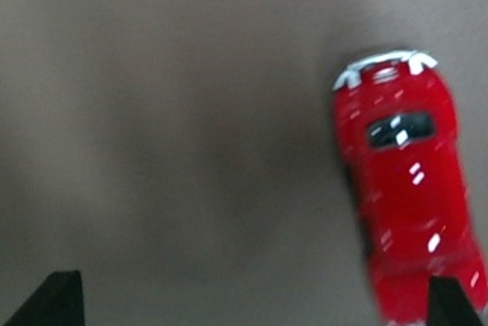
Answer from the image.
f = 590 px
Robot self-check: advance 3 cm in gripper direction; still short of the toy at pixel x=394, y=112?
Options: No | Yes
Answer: Yes
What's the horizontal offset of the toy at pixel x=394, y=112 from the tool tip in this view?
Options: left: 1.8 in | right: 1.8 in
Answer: right: 1.8 in
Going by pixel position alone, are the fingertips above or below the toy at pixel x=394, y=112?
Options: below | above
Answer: below
